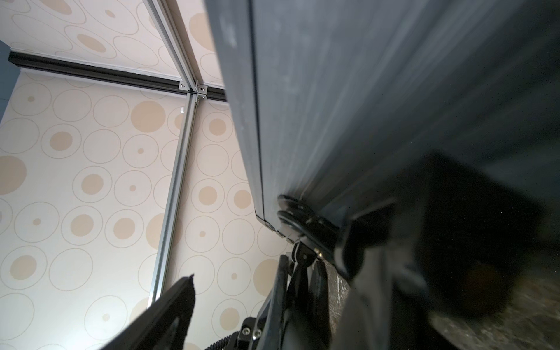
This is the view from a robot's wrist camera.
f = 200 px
What's the depth of the spot at column 234, row 234 in this frame, in m? Leave out the unit.

0.633

what is distance of the spot at column 214, row 292 to the camera
(in m) Leave out the unit.

0.596

Give the 3D distance separating the spot at column 214, row 292 and the spot at column 95, row 280. (in m) Leave out the unit.

0.330

Along the viewing direction, how far away is the spot at column 95, row 280, in m? Leave out the unit.

0.552

I need the actual distance from the spot at column 145, row 290 to the spot at column 168, row 199, not the on-screen one. (in m) Leave out the unit.

0.250

Does the gap between the lens and the spot at column 94, row 11 exceed 0.2 m? Return a boolean.

True

How distant is the spot at column 234, row 234 from the spot at column 94, row 11, in m? Leave out the unit.

0.625

